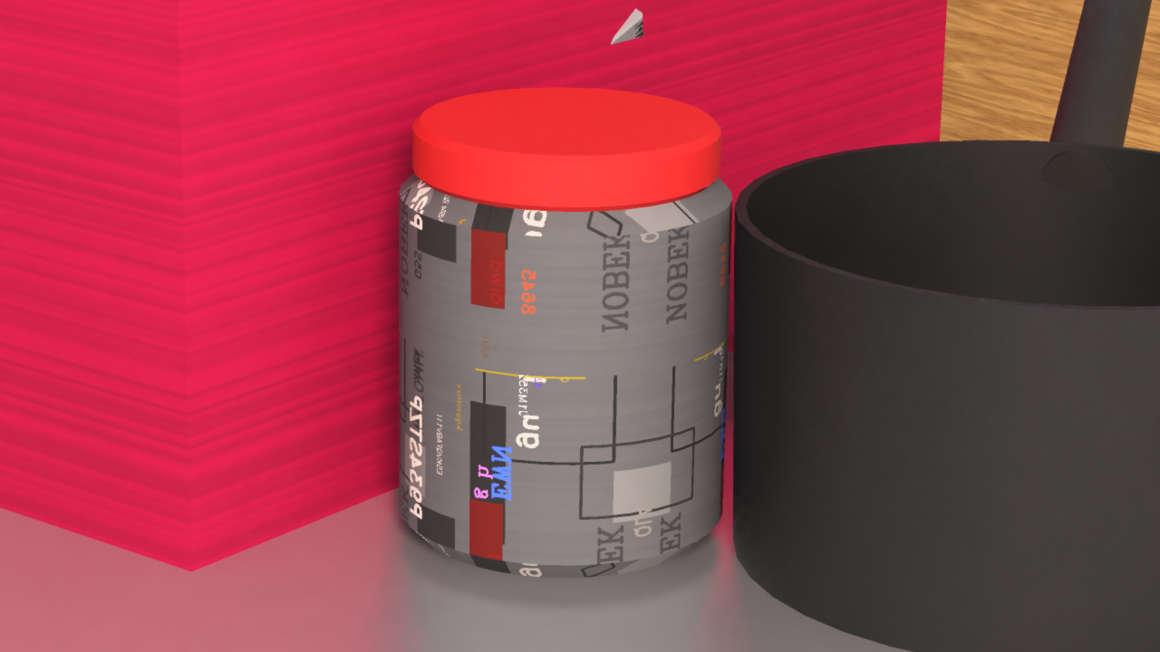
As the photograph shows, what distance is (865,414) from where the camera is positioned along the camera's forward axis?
0.748 metres

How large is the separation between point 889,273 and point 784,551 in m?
0.127

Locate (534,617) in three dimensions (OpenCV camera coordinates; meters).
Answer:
(-0.012, 0.075, 0.776)

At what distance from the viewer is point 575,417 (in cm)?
78.2

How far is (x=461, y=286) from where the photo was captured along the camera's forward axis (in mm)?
781

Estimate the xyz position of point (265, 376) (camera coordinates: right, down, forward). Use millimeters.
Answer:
(-85, 14, 811)

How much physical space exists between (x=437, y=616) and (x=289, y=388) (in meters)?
0.084

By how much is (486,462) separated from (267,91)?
0.113 m

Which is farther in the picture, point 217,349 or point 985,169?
point 985,169

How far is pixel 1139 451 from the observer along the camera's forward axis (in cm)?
73.0

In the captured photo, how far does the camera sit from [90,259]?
31.44 inches

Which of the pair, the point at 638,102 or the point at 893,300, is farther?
the point at 638,102

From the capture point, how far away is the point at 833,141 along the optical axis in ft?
3.343

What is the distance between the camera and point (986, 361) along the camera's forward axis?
28.64 inches

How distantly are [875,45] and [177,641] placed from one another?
0.381 metres

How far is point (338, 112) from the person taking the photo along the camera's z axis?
2.668 ft

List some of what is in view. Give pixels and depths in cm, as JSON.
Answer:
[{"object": "jar", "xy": [563, 330], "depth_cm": 77.5}]

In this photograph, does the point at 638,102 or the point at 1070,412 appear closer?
the point at 1070,412
